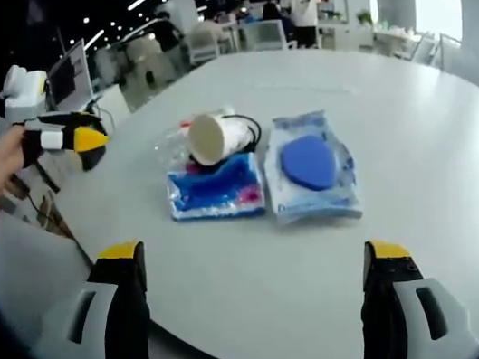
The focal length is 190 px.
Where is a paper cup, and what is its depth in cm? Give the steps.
Position in the image: (215, 136)
Opposite edges: (205, 113), (228, 156)
Size in pixels = √((228 − 205)² + (156 − 113)²) = 49 px
Actual size ≈ 6.6 cm
Depth = focal length × actual size / size in pixels = 190 × 6.6 / 49 = 25.6 cm
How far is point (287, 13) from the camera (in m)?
1.90
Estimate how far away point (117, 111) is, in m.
1.57
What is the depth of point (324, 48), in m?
2.52
